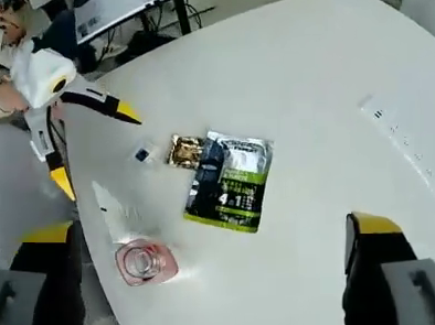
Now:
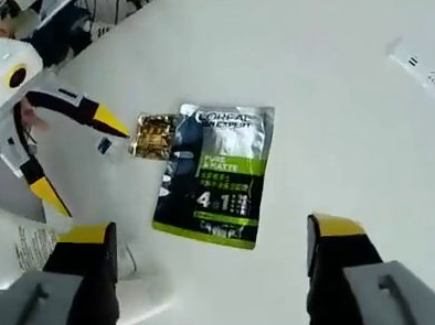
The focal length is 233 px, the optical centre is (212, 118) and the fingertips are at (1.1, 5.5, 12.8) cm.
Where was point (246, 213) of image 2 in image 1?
[252, 208]
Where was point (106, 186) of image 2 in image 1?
[144, 185]
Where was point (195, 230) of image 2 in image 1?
[215, 219]
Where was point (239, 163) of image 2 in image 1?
[248, 175]
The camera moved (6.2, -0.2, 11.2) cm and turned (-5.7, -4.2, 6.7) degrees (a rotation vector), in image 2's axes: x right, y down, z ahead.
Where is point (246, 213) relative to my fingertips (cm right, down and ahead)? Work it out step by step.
Same point in image 1: (252, 208)
Lens distortion: too large to triangulate
Depth by eye ~ 21.6 cm
Right of the camera ~ 3.4 cm
Down from the camera ~ 9.5 cm
From the fingertips = (right, down, depth) - fingertips = (3.4, 9.5, 21.6) - (1.1, 5.5, 12.8) = (2.3, 4.0, 8.8) cm
Between the fingers? no
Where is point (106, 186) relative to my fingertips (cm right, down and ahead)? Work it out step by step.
Same point in image 1: (144, 185)
Lens distortion: too large to triangulate
Depth by eye ~ 27.4 cm
Right of the camera ~ -13.9 cm
Down from the camera ~ 9.0 cm
From the fingertips = (right, down, depth) - fingertips = (-13.9, 9.0, 27.4) - (1.1, 5.5, 12.8) = (-15.0, 3.5, 14.6) cm
Between the fingers? no
